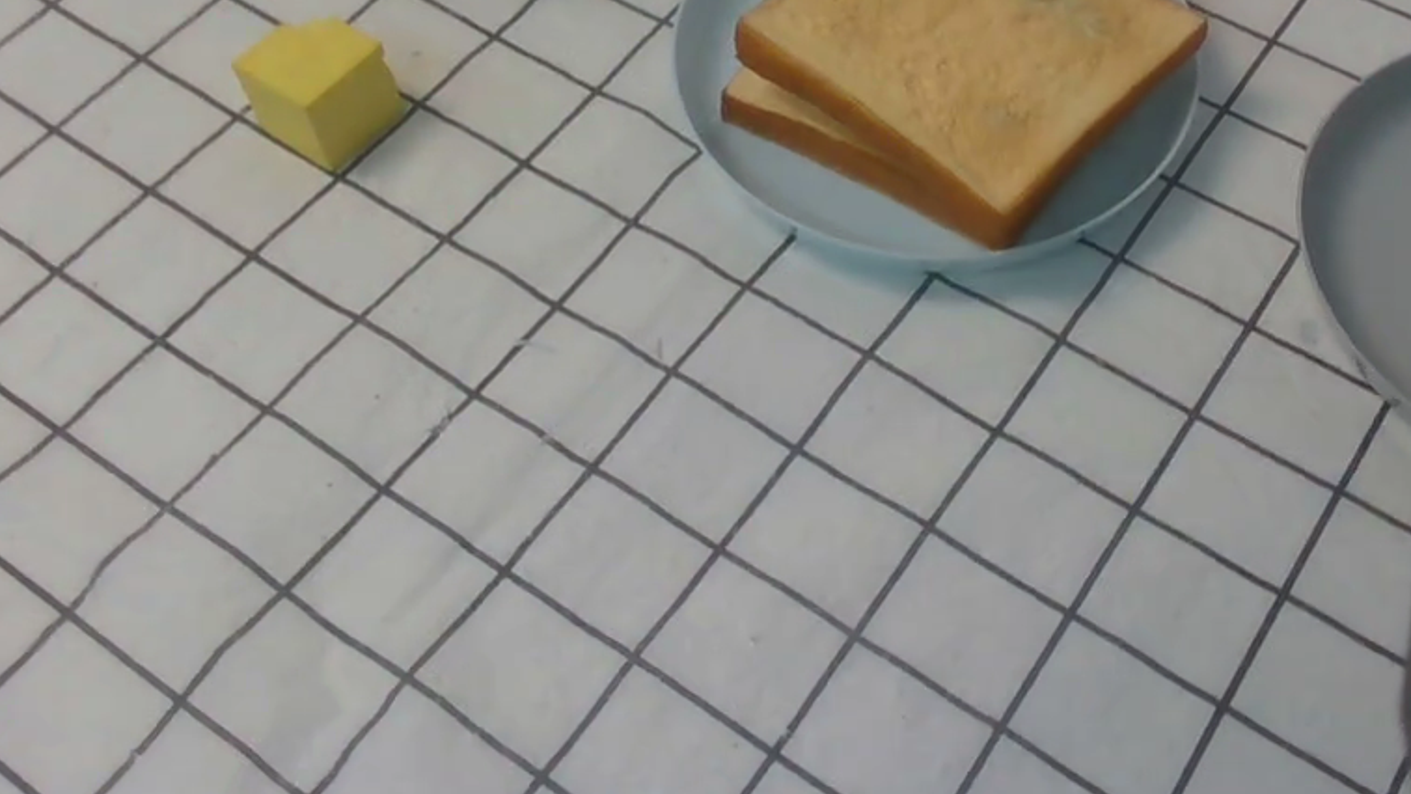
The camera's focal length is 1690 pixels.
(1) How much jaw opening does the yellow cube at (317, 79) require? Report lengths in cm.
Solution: 5.3 cm
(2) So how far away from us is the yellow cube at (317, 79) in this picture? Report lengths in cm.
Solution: 57.1 cm
